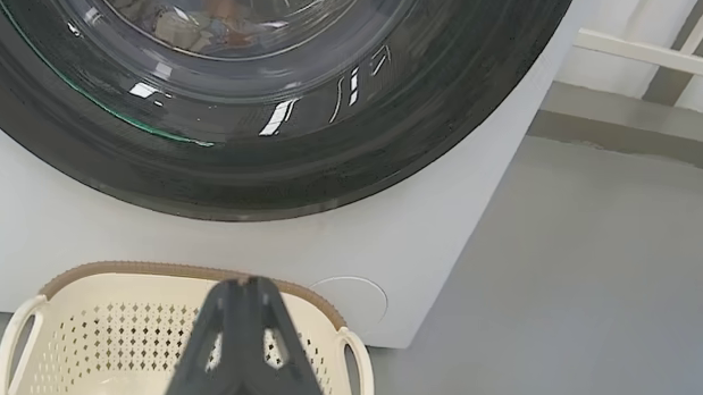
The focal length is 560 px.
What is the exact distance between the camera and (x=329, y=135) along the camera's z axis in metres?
0.43

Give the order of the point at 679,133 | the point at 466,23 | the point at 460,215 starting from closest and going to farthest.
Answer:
the point at 466,23, the point at 460,215, the point at 679,133

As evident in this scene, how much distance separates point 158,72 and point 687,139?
144.9 cm

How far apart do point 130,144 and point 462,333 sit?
504 mm

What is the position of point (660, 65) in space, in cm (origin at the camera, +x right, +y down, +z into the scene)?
(80.8, -35.2, 160.7)

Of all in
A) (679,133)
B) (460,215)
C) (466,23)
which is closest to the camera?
(466,23)

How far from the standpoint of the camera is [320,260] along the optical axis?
556 mm

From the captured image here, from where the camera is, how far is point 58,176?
440mm

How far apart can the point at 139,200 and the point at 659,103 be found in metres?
1.61

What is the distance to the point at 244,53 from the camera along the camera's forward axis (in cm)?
43.6

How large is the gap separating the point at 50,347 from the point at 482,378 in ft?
1.58

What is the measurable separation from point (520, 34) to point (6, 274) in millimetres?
496

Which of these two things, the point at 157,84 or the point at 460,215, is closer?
the point at 157,84

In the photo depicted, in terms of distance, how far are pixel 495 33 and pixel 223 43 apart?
0.20 meters

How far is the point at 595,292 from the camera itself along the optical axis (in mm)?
913

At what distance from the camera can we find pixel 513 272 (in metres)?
0.89

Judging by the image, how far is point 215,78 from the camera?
438 millimetres

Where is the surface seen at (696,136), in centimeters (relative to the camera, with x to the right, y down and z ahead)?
(84.2, -15.0, 151.0)

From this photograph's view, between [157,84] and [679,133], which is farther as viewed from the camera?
[679,133]

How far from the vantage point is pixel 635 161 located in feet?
4.69

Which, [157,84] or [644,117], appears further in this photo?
[644,117]

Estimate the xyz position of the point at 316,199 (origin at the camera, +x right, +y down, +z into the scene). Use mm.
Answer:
(-30, 2, 450)

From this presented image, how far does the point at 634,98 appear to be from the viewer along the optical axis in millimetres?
1654
